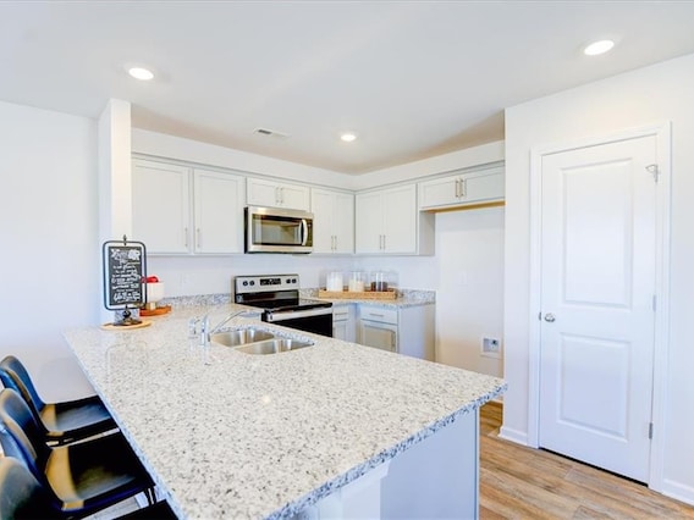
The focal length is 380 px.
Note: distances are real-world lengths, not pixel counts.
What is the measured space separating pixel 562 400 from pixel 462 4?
235 cm

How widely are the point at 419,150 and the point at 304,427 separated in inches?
125

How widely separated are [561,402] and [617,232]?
1.12 meters

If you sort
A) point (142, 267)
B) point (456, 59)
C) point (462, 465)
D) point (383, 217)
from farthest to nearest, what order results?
1. point (383, 217)
2. point (142, 267)
3. point (456, 59)
4. point (462, 465)

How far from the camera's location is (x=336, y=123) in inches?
114

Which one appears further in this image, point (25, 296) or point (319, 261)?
point (319, 261)

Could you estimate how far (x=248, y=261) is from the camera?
12.6 feet

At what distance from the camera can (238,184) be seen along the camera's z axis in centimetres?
347

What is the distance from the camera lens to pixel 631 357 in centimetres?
224

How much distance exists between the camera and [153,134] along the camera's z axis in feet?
9.92

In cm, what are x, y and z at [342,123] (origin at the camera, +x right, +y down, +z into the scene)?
(-4, -106, 291)

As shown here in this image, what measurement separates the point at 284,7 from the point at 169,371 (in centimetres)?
156

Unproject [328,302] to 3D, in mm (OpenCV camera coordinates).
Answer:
(-197, 424, 3772)

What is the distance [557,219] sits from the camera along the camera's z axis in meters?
2.48

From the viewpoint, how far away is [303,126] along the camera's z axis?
2.94 m

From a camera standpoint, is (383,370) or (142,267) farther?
(142,267)

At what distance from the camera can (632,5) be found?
5.33 feet

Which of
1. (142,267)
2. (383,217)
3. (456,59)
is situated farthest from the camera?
(383,217)

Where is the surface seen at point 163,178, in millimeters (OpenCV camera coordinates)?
(-1505, -663, 3003)

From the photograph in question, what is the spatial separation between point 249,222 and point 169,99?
128 cm

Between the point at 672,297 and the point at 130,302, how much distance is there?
3135 millimetres

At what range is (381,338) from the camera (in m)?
3.75

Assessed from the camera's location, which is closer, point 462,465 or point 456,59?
point 462,465
